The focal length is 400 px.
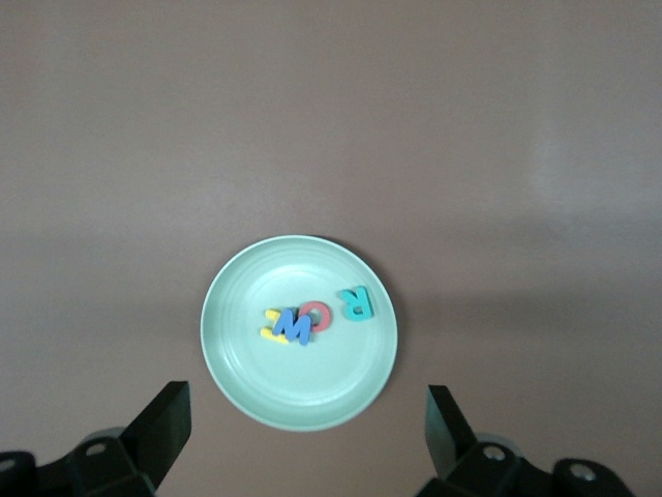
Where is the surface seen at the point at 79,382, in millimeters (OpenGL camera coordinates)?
(-293, -149, -456)

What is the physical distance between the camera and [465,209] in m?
0.399

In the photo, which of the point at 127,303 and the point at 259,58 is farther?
the point at 127,303

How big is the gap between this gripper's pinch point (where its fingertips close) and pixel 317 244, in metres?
0.245

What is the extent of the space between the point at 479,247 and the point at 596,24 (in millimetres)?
235

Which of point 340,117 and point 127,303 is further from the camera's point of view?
point 127,303

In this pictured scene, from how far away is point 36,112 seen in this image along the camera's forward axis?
43.7 centimetres

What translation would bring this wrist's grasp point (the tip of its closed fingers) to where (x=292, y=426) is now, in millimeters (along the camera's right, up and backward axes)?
(-33, -115, -244)

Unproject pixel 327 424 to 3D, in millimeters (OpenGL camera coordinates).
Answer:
(-7, -172, -403)

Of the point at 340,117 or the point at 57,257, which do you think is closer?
the point at 340,117

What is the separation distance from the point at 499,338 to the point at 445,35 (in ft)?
1.001

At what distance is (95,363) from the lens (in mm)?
453

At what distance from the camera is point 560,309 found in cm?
39.8

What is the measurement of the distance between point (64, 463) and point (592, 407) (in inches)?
18.00

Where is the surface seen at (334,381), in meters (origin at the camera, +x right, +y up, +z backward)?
(0.000, -0.134, -0.418)

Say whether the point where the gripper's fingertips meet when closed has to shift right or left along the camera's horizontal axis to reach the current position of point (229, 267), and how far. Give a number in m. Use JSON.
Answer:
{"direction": "left", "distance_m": 0.095}

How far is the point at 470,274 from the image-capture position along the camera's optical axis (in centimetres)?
40.4

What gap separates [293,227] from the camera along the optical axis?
0.418 meters

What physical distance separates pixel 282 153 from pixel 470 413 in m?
0.332

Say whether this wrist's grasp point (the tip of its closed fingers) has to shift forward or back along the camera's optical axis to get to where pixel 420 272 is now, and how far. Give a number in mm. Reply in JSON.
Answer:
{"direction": "forward", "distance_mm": 244}

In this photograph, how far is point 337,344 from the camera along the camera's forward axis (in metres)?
0.417

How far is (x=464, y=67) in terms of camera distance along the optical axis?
0.390 metres

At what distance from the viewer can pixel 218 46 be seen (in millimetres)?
412

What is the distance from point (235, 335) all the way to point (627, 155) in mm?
428

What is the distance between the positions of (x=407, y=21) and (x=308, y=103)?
0.124m
